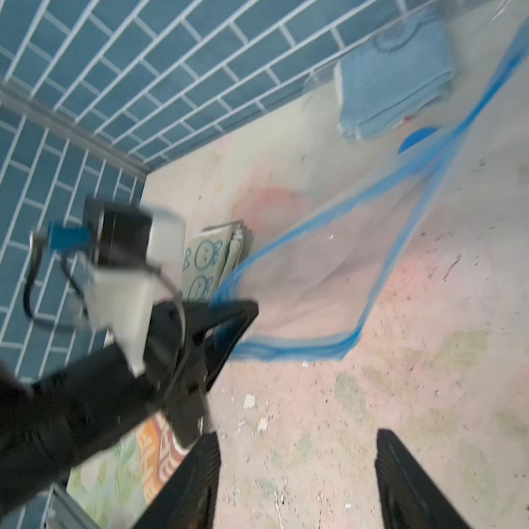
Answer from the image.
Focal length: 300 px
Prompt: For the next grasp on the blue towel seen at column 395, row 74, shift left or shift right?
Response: For the blue towel seen at column 395, row 74, it's right.

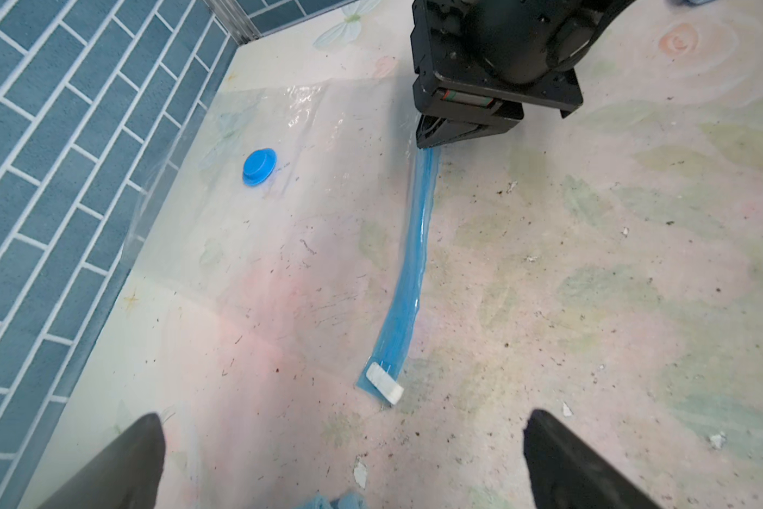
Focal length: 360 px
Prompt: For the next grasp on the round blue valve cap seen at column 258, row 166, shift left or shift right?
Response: For the round blue valve cap seen at column 258, row 166, it's left.

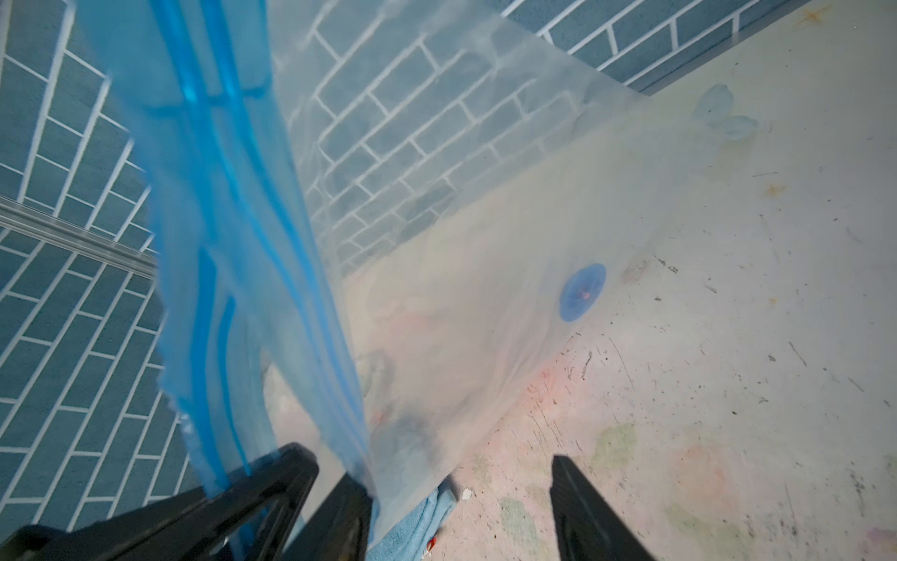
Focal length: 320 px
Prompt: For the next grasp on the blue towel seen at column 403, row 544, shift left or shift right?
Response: For the blue towel seen at column 403, row 544, it's left.

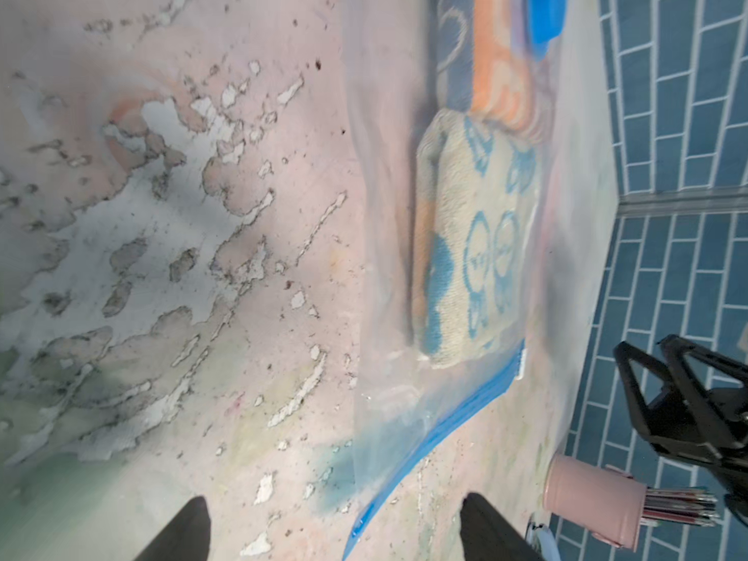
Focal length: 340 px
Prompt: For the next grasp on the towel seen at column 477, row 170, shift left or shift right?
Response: For the towel seen at column 477, row 170, it's right.

